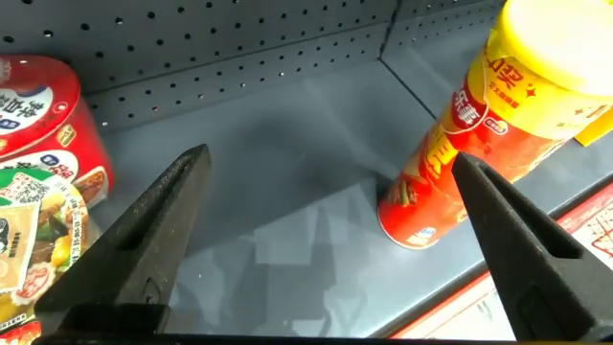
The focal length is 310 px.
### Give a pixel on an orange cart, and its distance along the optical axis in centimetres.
This photo doesn't show any orange cart.

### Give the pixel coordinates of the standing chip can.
[488, 125]

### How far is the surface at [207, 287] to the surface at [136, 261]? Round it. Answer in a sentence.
The 3D distance between the surface at [207, 287] and the surface at [136, 261] comes to 21 cm.

